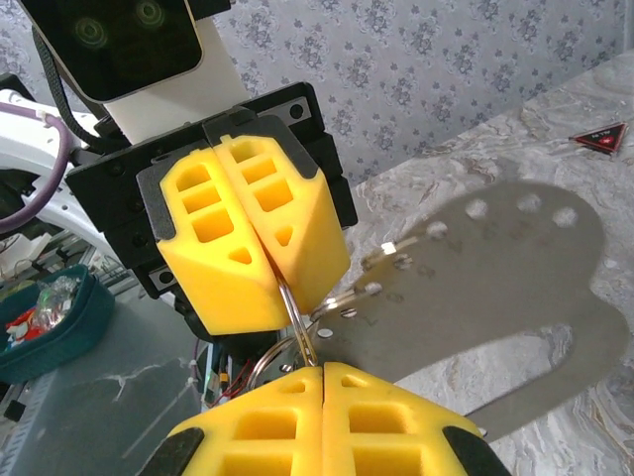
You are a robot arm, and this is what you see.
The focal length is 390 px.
Range to point [60, 391]? Tell me briefly.
From the viewpoint of this photo, point [60, 391] is 0.651 meters away.
Range to point [364, 106]? Tell me briefly.
From the viewpoint of this photo, point [364, 106] is 0.681 meters away.
Range to point [483, 131]? Tell me briefly.
From the viewpoint of this photo, point [483, 131] is 0.650 meters away.
Range to point [313, 122]? Tell me briefly.
From the viewpoint of this photo, point [313, 122] is 0.168 meters away.
Range to point [417, 58]? Tell me briefly.
From the viewpoint of this photo, point [417, 58] is 0.647 meters away.
